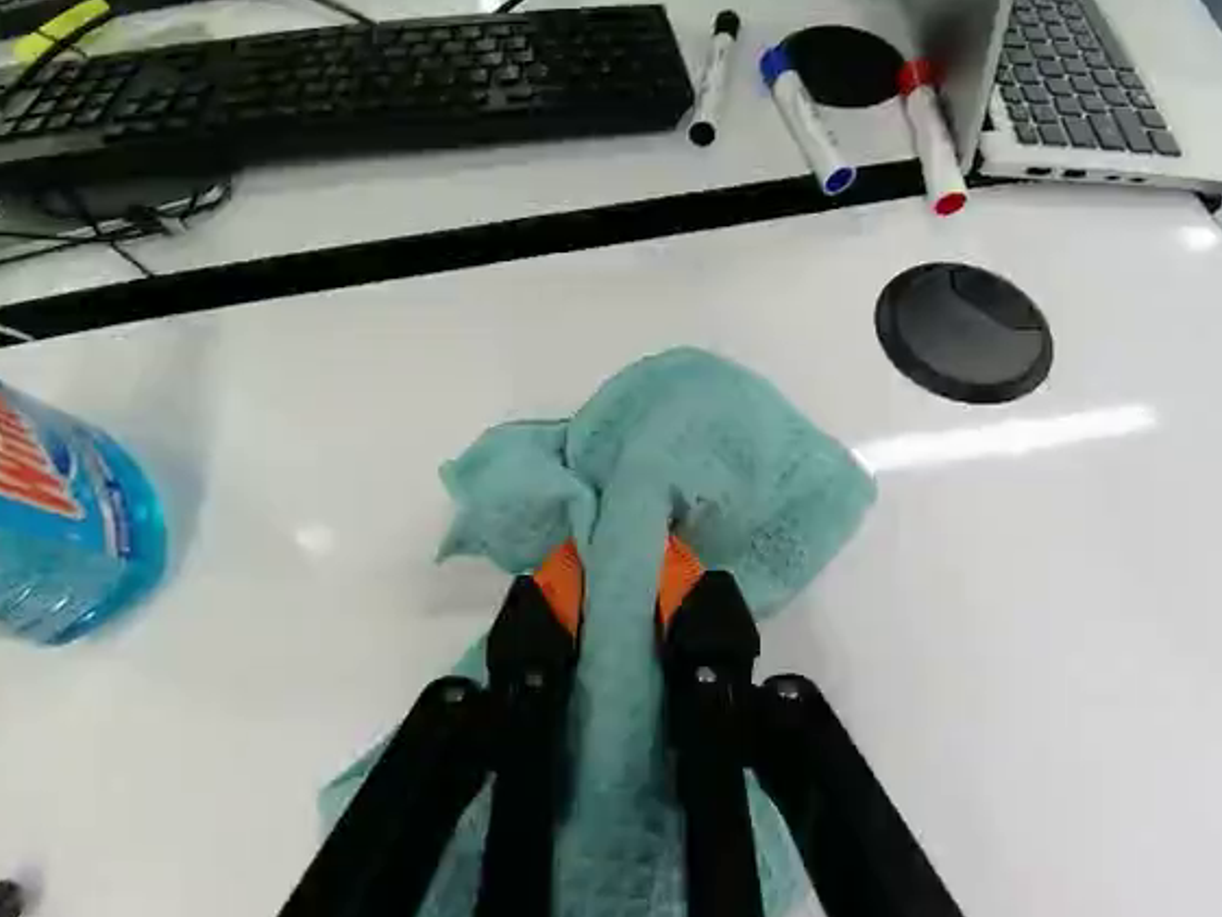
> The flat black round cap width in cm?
9.1 centimetres
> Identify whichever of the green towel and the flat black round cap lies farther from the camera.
The flat black round cap
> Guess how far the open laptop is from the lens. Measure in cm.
32.6 centimetres
